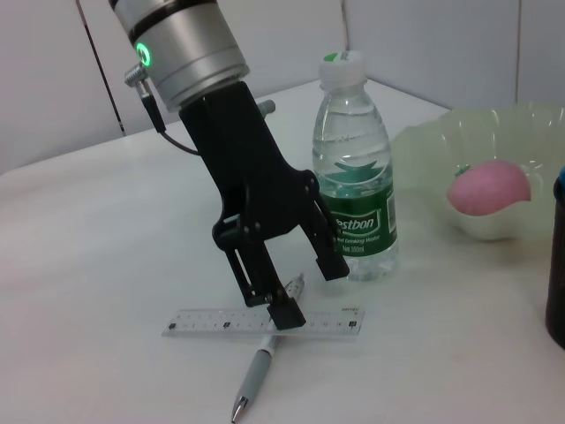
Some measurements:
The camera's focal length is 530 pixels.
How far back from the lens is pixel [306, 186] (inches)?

I'd say 13.0 in.

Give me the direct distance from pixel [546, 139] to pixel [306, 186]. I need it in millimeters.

Roughly 326 mm.

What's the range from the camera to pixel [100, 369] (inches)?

Estimated at 15.9 in.

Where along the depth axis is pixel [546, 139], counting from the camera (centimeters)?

Maybe 53.7 cm.

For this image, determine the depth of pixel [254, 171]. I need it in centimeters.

31.2 cm from the camera.

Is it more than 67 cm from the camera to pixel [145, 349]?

No

